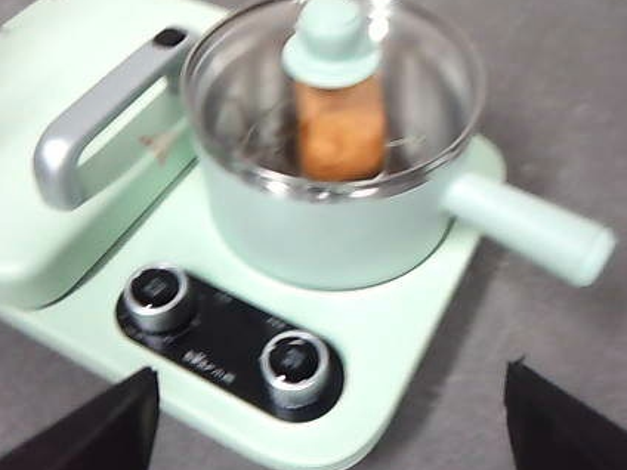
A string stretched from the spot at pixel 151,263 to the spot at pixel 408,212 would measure 0.143 m.
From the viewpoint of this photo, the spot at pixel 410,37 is 0.378 m away.
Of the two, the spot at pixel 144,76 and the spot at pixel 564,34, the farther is the spot at pixel 564,34.
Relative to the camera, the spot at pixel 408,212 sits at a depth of 0.334 m.
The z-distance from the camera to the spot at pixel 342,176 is 0.356 m.
